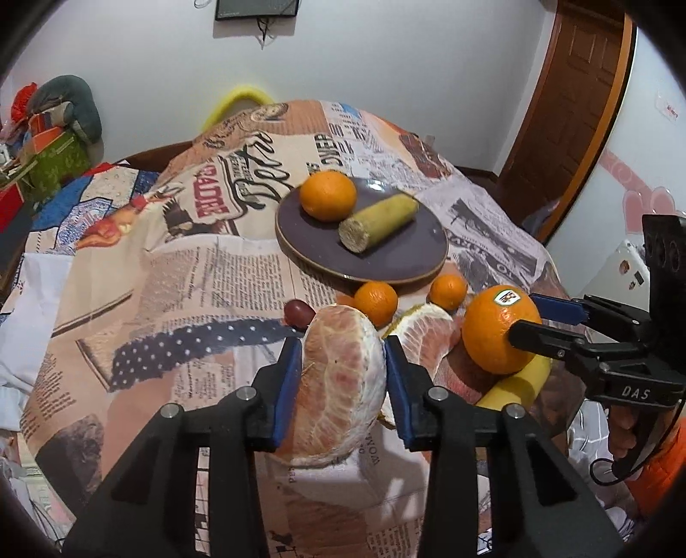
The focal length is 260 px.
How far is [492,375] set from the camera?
18.7 centimetres

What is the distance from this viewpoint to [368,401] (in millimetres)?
98

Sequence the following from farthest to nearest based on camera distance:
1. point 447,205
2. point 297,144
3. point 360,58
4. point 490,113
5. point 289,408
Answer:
point 490,113 > point 360,58 > point 297,144 > point 447,205 > point 289,408

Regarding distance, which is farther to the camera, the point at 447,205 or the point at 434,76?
the point at 434,76

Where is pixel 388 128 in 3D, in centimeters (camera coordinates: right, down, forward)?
(11.9, -39.6, 62.4)

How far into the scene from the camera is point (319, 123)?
1.701ft

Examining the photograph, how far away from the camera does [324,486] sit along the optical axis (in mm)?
119

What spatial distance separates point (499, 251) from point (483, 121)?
198.8 centimetres

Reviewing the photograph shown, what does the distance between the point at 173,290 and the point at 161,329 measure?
3.8cm

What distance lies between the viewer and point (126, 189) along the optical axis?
0.58m

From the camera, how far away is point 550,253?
1.14 m

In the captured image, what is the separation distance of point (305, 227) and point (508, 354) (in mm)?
225

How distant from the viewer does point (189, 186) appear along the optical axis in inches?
11.45

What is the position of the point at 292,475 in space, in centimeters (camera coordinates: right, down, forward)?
(-3.0, 11.6, 12.1)

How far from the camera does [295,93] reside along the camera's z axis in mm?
1180

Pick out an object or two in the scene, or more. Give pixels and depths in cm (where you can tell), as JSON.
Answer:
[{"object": "newspaper-print cloth", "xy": [206, 275], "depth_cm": 20.7}, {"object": "door", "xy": [570, 107]}, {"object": "dark plate", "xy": [386, 262], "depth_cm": 26.8}, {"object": "red grape", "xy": [298, 313], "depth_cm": 19.5}]

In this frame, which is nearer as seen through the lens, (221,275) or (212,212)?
(221,275)

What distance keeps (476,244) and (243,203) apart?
0.985ft
